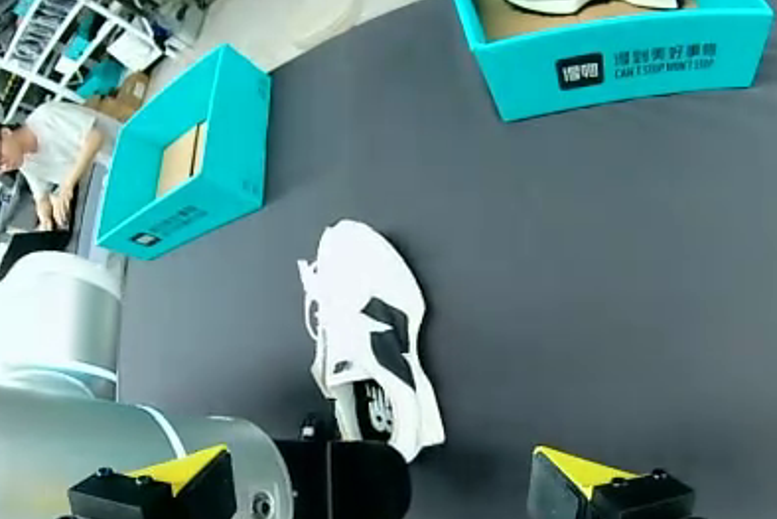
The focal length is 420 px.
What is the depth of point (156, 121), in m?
0.763
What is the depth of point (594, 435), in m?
0.376
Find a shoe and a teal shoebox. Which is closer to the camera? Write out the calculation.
Shoe: pixel (363, 296), depth ≈ 43.9 cm
Teal shoebox: pixel (215, 105), depth ≈ 57.0 cm
Depths: 43.9 < 57.0
Answer: shoe
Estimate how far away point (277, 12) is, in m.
2.152
